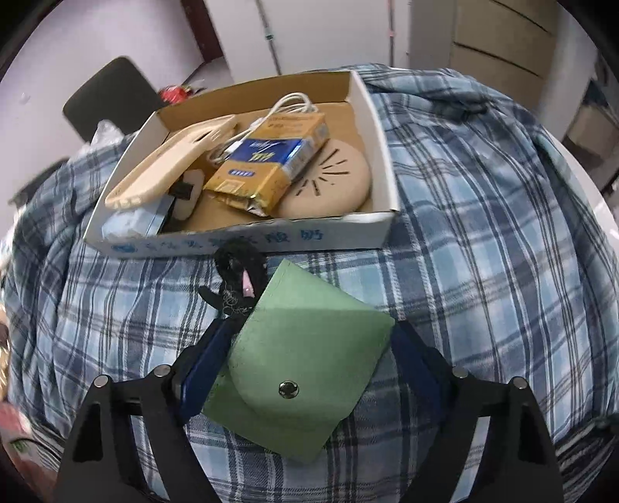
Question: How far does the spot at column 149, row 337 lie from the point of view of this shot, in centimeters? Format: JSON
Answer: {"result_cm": 13.7}

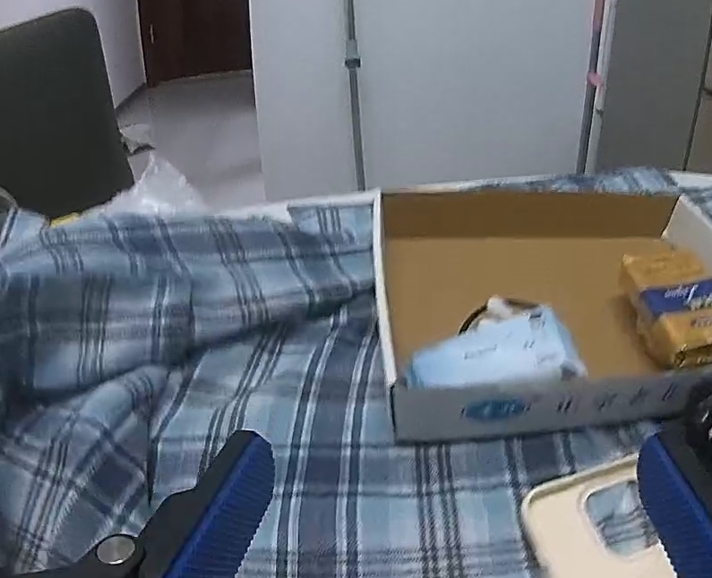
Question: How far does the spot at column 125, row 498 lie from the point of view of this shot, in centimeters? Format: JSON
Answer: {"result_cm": 21.8}

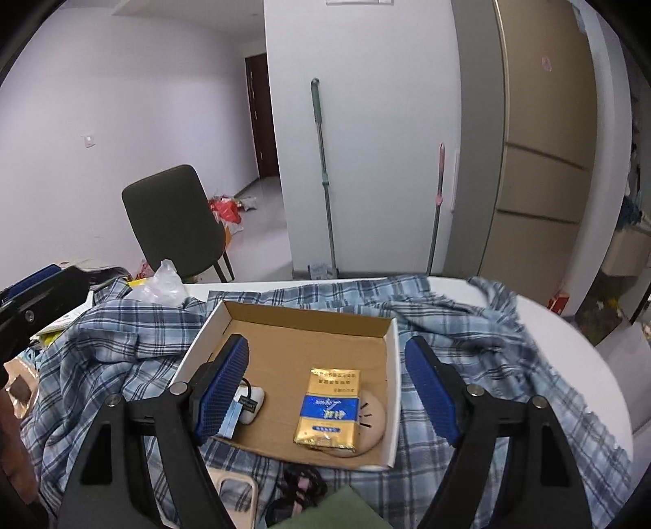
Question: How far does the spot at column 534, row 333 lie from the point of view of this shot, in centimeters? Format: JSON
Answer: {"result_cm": 28.7}

